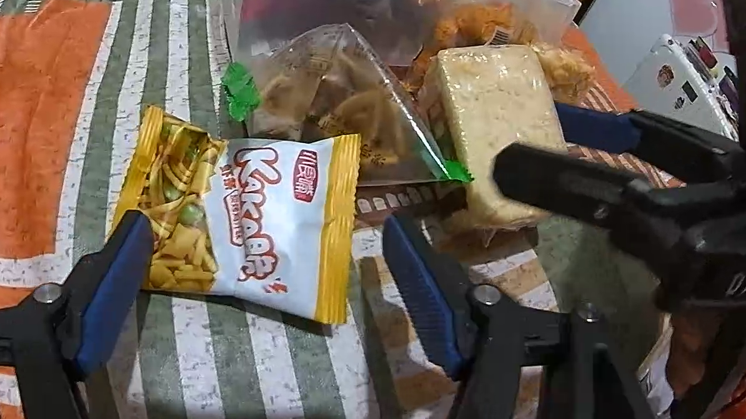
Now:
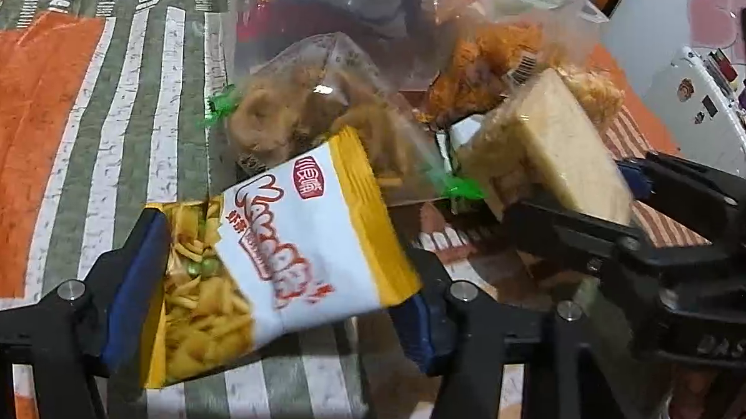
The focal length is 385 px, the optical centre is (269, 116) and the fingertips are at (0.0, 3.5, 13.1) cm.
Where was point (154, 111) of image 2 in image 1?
[165, 84]
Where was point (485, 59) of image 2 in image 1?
[463, 34]
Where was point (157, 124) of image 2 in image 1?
[169, 95]
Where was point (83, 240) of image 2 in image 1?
[108, 196]
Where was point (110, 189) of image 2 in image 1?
[130, 152]
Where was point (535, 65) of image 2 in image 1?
[508, 39]
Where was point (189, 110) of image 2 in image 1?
[197, 83]
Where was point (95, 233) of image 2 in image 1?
[119, 190]
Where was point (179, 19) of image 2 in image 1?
[183, 2]
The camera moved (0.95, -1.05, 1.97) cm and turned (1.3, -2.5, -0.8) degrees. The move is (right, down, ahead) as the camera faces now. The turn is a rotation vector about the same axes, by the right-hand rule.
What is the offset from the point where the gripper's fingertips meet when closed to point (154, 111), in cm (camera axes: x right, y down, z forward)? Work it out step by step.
Match in image 1: (165, 84)
Lens distortion: small
With the camera's turn undone = (165, 84) rotated by (-1.3, 2.5, 0.8) degrees = (183, 92)
Disparity in x = 183 − 154 = 29 px
Pixels from centre = 183 − 269 = -86 px
Depth = (focal length × move right − pixels from centre × move ahead) ÷ disparity = (385 × 0.95 − (-86) × 1.97) ÷ 29 = (365.75 − (-169.42)) ÷ 29 = 535.17 ÷ 29 = 18.5 cm
Right of the camera ≈ -5.7 cm
Down from the camera ≈ -0.3 cm
Offset = (right, down, depth) − fingertips = (-5.7, -0.3, 18.5) − (0.0, 3.5, 13.1) = (-5.7, -3.8, 5.4) cm
Between the fingers? no
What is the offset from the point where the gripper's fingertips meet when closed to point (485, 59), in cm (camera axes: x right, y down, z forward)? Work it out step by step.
Match in image 1: (463, 34)
Lens distortion: too large to triangulate
Depth by eye ≈ 15.6 cm
Right of the camera ≈ 9.9 cm
Down from the camera ≈ -2.7 cm
Offset = (right, down, depth) − fingertips = (9.9, -2.7, 15.6) − (0.0, 3.5, 13.1) = (9.9, -6.2, 2.5) cm
Between the fingers? no
